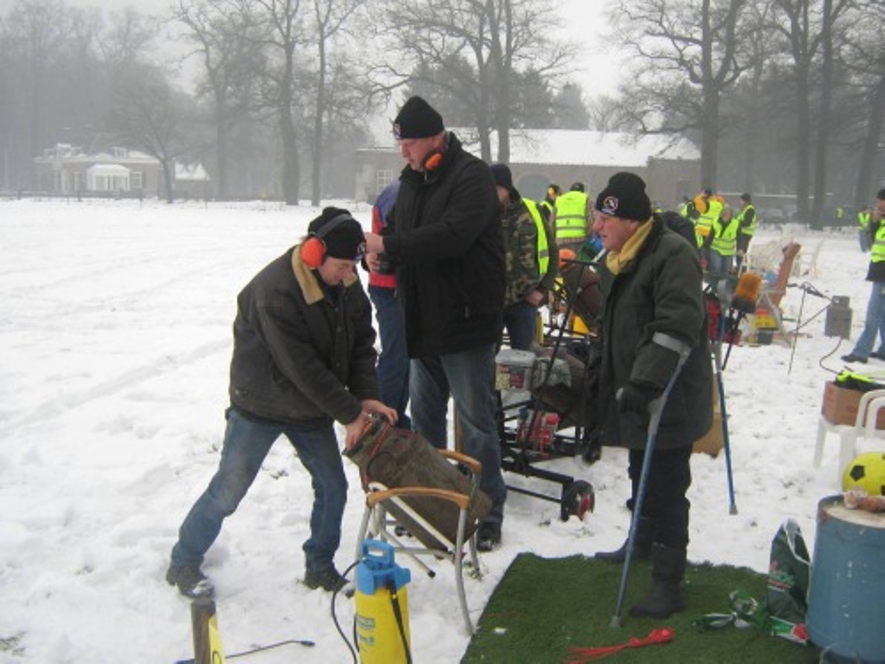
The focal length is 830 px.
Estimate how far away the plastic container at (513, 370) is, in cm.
531.6
